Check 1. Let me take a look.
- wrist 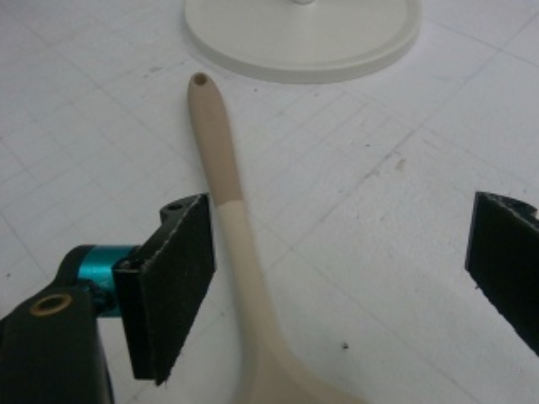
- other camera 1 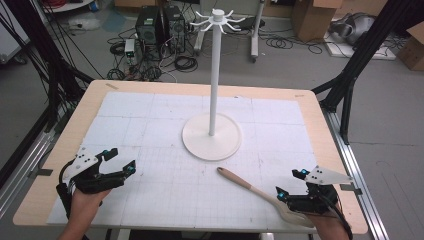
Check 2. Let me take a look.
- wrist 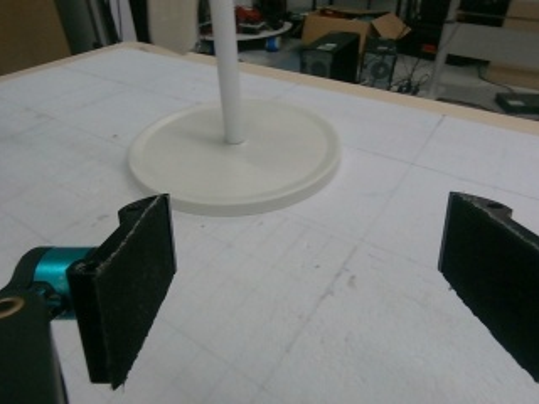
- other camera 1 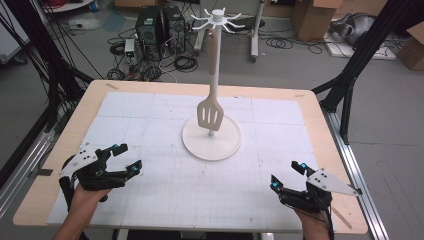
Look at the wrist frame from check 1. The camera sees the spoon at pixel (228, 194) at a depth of 21.3 cm.
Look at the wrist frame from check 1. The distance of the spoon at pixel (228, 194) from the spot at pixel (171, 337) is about 14.0 cm.
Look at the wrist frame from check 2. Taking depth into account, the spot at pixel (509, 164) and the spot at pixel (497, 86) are 215.0 cm apart.
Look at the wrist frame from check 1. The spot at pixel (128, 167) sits 23.2 cm from the camera.
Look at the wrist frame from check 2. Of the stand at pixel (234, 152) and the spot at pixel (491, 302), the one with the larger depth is the stand at pixel (234, 152).
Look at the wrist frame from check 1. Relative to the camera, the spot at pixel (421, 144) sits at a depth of 22.9 cm.
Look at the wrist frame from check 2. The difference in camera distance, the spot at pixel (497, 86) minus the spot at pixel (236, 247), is 182.7 cm.
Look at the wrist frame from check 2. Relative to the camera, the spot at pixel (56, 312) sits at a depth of 7.0 cm.
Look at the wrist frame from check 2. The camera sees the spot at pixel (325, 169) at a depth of 32.2 cm.
